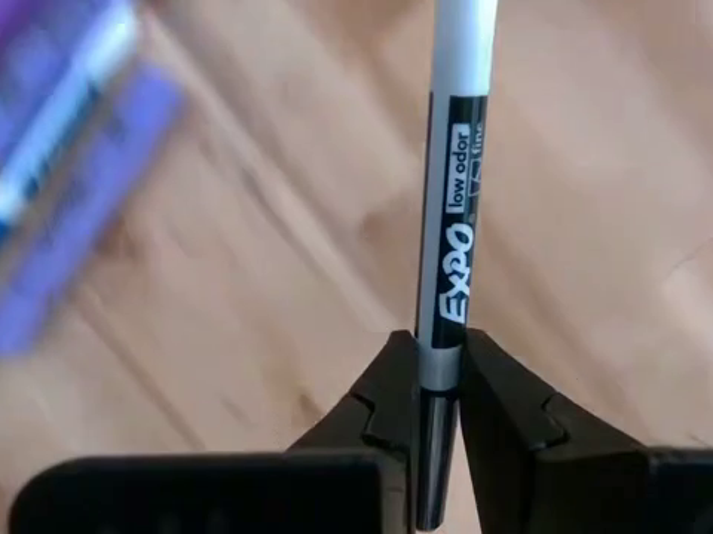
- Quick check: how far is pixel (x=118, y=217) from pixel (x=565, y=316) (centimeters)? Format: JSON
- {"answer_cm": 17.6}
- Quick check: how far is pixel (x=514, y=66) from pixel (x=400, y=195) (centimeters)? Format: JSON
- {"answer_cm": 6.4}
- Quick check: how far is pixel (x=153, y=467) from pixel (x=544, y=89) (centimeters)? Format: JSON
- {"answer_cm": 18.2}
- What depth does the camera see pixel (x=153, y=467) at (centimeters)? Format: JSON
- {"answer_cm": 3.7}
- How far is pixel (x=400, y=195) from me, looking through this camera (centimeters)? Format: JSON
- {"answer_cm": 18.2}
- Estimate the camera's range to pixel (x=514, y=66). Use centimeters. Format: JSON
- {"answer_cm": 17.6}
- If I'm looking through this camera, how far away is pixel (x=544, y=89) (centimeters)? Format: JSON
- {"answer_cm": 17.5}
